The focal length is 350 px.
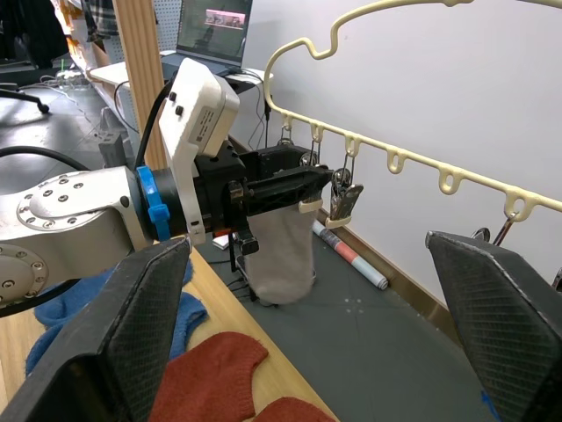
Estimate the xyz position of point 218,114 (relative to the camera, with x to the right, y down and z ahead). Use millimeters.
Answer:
(-34, -50, 184)

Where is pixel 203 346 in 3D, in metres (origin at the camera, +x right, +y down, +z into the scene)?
(-0.083, 0.148, 0.364)

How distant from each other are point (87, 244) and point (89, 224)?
1.4cm

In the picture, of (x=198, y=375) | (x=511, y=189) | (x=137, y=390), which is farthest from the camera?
(x=198, y=375)

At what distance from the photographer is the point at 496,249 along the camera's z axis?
0.261ft

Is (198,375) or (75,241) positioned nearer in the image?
(75,241)

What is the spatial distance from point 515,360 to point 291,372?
0.317 meters

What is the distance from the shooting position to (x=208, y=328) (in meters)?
0.389

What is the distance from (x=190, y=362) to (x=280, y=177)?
23.1 centimetres

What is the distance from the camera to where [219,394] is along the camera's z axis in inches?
12.87

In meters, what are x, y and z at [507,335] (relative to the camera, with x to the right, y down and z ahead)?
(0.046, 0.026, 0.070)

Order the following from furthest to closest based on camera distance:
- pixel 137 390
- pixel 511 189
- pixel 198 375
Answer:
pixel 198 375 > pixel 511 189 > pixel 137 390

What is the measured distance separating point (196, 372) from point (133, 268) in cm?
31.2

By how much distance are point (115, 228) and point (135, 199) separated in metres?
0.021

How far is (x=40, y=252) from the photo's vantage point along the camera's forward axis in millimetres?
191

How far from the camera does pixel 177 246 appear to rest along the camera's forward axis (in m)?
0.094

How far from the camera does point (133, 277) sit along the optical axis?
0.072m

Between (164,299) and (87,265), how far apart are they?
0.152m

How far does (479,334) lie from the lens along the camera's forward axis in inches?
3.12

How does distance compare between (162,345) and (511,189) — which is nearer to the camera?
(162,345)

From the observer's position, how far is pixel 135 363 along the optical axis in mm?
67

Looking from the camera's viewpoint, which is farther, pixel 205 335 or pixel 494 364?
pixel 205 335

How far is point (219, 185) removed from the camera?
0.703 ft
